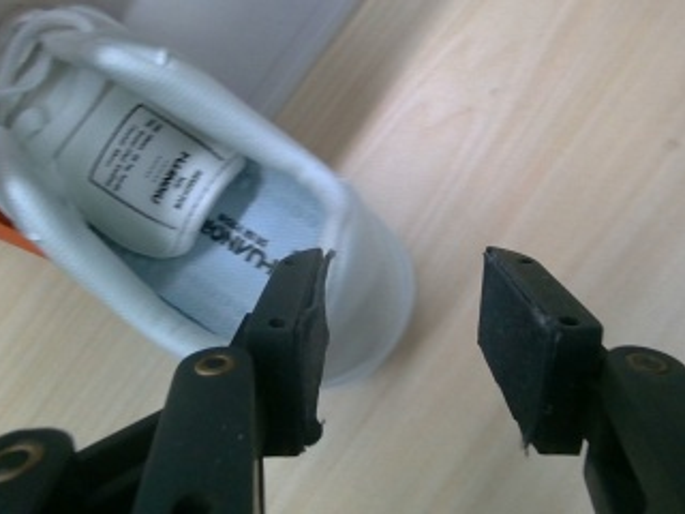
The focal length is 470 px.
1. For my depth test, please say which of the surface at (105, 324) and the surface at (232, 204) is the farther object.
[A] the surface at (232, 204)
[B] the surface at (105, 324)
B
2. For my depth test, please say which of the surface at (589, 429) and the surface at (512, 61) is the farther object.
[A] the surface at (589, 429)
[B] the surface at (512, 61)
B
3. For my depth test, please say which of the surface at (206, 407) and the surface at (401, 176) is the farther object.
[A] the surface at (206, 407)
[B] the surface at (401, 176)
B
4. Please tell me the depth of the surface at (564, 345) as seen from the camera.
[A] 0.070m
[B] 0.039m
A
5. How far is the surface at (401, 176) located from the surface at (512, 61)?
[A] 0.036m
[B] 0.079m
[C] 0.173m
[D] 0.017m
B
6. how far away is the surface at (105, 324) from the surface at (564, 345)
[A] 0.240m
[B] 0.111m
A
